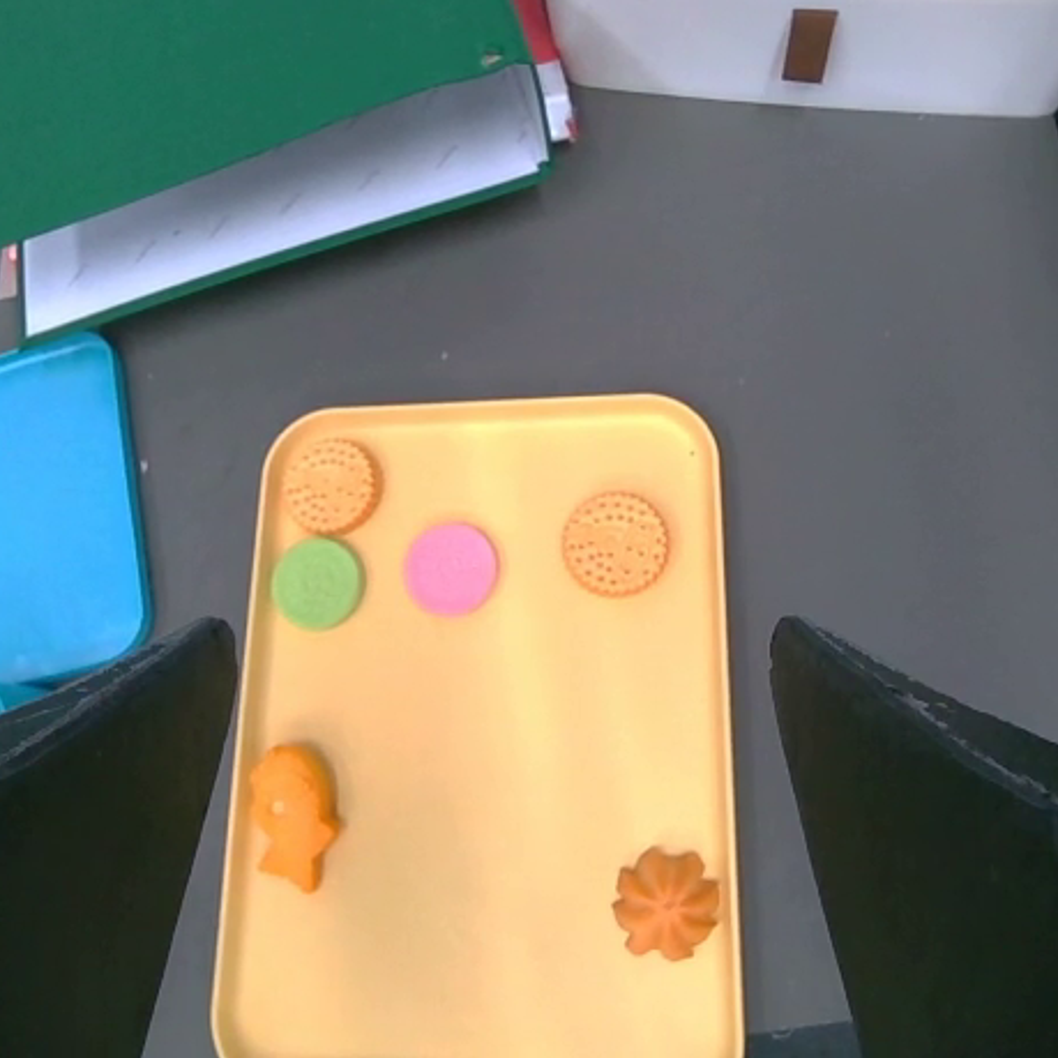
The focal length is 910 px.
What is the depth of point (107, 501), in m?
0.467
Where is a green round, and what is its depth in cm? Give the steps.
Pixel: (321, 575)
Edge pixels: (318, 538), (318, 630)
Size in the image = 630 − 538 = 92 px
True size ≈ 4.4 cm
Distance = focal length × true size / size in the image = 910 × 4.4 / 92 = 43.5 cm
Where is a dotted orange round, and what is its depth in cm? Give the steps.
Pixel: (611, 531)
Edge pixels: (563, 543), (667, 543)
Size in the image = 667 − 563 = 104 px
True size ≈ 4.8 cm
Distance = focal length × true size / size in the image = 910 × 4.8 / 104 = 42.0 cm
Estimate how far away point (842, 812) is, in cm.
11.8
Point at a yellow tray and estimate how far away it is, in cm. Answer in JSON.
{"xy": [531, 738], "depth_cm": 40.2}
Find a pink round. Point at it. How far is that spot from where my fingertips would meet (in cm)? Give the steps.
Where the fingertips would meet: at (500, 637), depth ≈ 14.9 cm
Pink round: at (455, 558), depth ≈ 42.6 cm
Ahead = object depth − fingertip depth = 42.6 − 14.9 = 27.7 cm
Right of the fingertips ≈ -2.8 cm
Down from the fingertips ≈ 0.1 cm
Total distance = √(ahead² + right² + down²) = √(27.7² + (-2.8)² + 0.1²) = 27.8 cm
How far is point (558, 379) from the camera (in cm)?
45.0
